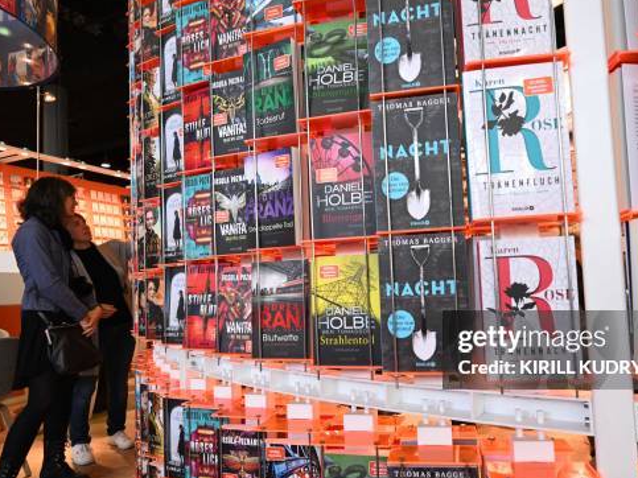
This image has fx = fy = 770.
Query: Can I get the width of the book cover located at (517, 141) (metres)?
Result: about 0.159 m
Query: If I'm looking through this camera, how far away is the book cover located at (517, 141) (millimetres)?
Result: about 1193 mm
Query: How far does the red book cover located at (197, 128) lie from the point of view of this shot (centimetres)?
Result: about 171.2 cm
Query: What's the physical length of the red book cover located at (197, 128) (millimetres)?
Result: about 177 mm
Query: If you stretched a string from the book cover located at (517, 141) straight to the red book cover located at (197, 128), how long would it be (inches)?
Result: about 32.0 in
